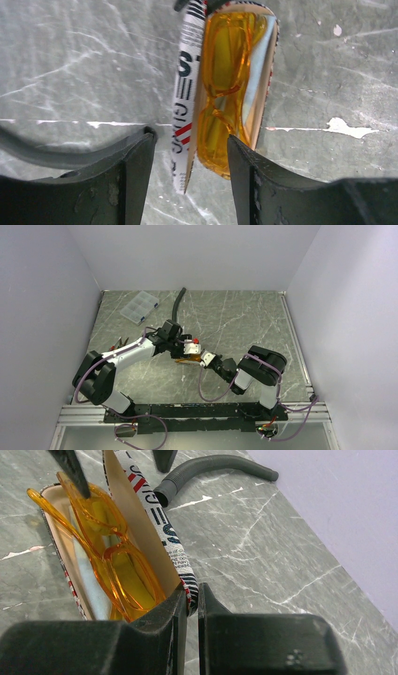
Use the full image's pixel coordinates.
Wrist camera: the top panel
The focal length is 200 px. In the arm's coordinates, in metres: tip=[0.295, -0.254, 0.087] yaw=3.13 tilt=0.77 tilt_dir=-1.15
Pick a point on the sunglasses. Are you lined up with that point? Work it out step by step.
Sunglasses: at (225, 70)
Going straight down, the gripper lands at: (190, 137)
Gap right in the picture ≈ 0.010 m
Gap up in the picture ≈ 0.049 m
Picture right, in the arm's axes = (cos(yaw), sin(yaw)) = (cos(3.13), sin(3.13)) = (-1.000, 0.012)
Picture up, in the arm's axes = (-sin(yaw), cos(yaw)) = (-0.012, -1.000)
Move = gap right × picture right + gap up × picture up = 0.010 × (-1.000, 0.012) + 0.049 × (-0.012, -1.000) = (-0.011, -0.049) m
Target = tip + move = (0.295, -0.254) + (-0.011, -0.049) = (0.284, -0.303) m
Length of the move = √((-0.011)² + (-0.049)²) = 0.050 m
Lined up (within 0.02 m)? 0.050 ≥ 0.02, so no
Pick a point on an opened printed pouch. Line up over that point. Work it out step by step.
Opened printed pouch: at (187, 56)
Going straight down, the gripper lands at: (190, 137)
Gap right in the picture ≈ 0.003 m
Gap up in the picture ≈ 0.057 m
Picture right, in the arm's axes = (cos(yaw), sin(yaw)) = (cos(3.13), sin(3.13)) = (-1.000, 0.012)
Picture up, in the arm's axes = (-sin(yaw), cos(yaw)) = (-0.012, -1.000)
Move = gap right × picture right + gap up × picture up = 0.003 × (-1.000, 0.012) + 0.057 × (-0.012, -1.000) = (-0.004, -0.057) m
Target = tip + move = (0.295, -0.254) + (-0.004, -0.057) = (0.291, -0.311) m
Length of the move = √((-0.004)² + (-0.057)²) = 0.057 m
Lined up before the move (within 0.02 m)? 0.057 ≥ 0.02, so no
